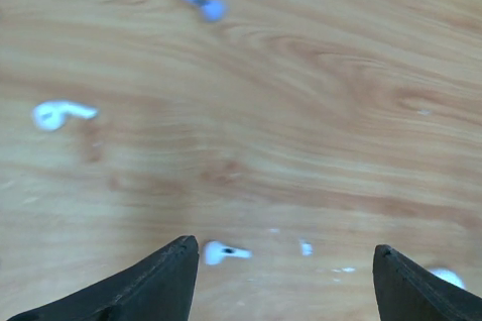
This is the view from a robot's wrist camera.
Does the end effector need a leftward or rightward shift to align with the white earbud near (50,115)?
left
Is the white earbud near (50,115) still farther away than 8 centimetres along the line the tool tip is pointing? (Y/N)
Y.
